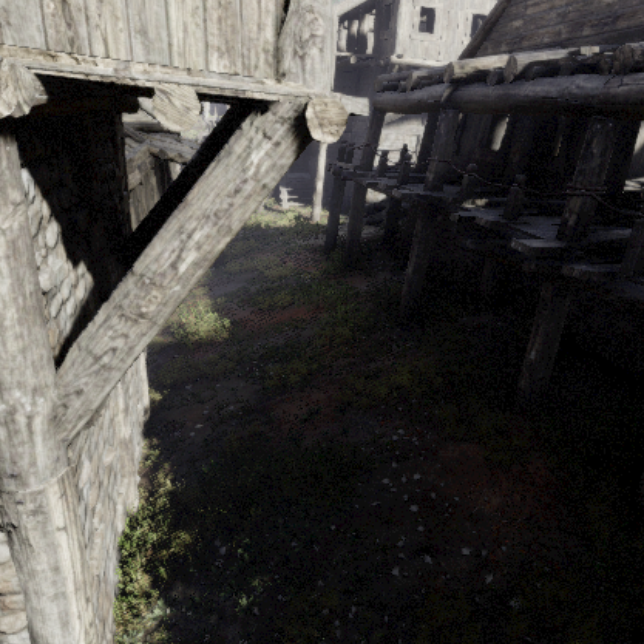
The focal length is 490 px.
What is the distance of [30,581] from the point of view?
419cm

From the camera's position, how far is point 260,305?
45.5 feet

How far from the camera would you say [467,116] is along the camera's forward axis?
529 inches

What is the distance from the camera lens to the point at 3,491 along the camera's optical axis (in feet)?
12.6

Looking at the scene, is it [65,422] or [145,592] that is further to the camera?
[145,592]

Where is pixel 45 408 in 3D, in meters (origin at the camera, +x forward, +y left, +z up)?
(3.81, 2.06, -0.63)

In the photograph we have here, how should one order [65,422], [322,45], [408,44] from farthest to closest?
[408,44] > [65,422] > [322,45]

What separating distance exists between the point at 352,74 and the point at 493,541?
23436mm

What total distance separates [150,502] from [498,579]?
510 cm

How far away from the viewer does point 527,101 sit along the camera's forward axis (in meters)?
7.92

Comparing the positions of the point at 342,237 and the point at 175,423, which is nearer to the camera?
the point at 175,423

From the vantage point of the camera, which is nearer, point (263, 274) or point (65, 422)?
point (65, 422)

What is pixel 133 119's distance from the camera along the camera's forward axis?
23.8 meters

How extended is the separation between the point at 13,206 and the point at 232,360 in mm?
8214

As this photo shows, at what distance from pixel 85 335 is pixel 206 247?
115 centimetres

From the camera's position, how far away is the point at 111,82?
3.18 metres

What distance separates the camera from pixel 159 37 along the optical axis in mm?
3148

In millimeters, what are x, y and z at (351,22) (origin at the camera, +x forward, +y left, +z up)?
(24852, -1529, 15631)

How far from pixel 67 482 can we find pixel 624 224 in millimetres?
9263

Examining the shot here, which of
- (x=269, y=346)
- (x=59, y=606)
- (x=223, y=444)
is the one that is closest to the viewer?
(x=59, y=606)

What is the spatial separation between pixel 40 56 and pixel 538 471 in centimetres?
677

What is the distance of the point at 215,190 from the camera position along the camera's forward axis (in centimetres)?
351

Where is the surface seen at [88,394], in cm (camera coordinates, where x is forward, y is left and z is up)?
(389, 178, -54)
